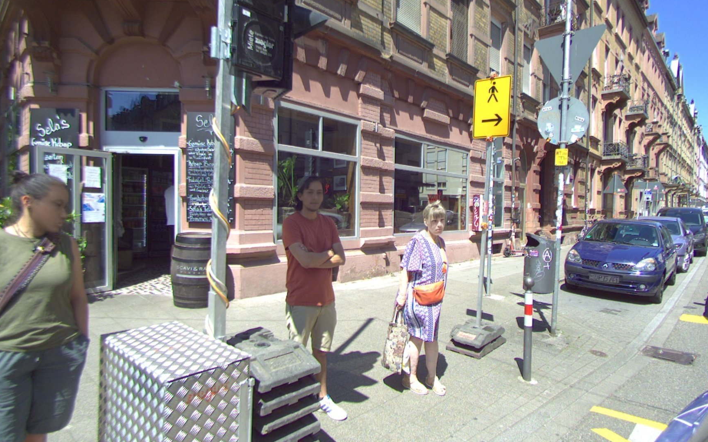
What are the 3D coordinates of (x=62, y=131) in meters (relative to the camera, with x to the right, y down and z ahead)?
(-4.27, -1.27, 6.03)

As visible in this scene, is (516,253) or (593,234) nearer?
(593,234)

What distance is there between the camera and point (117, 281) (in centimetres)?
696

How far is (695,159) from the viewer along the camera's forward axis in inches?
2125

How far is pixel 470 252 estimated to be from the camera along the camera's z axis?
37.2 ft

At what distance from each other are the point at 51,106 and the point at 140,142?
138 centimetres

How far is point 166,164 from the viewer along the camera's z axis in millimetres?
6366

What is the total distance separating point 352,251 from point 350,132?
7.38 ft

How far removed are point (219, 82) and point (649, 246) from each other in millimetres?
8009

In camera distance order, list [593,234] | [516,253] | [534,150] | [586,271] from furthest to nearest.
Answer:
[534,150]
[516,253]
[593,234]
[586,271]

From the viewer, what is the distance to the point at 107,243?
24.0 feet

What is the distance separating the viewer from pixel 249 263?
635cm

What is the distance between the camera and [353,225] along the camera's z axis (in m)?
8.01

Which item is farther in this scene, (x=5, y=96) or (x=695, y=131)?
(x=695, y=131)

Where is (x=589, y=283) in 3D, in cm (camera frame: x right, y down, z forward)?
(427, 108, 736)

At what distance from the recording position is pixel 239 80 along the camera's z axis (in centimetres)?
223

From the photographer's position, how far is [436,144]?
11.1m

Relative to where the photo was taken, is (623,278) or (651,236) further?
(651,236)

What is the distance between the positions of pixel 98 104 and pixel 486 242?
10.00 meters

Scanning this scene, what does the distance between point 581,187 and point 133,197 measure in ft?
63.2

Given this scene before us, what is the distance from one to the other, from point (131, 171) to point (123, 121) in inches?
70.6

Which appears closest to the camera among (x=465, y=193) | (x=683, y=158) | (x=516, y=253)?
(x=465, y=193)

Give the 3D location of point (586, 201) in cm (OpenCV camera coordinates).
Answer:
(1128, -93, 1969)
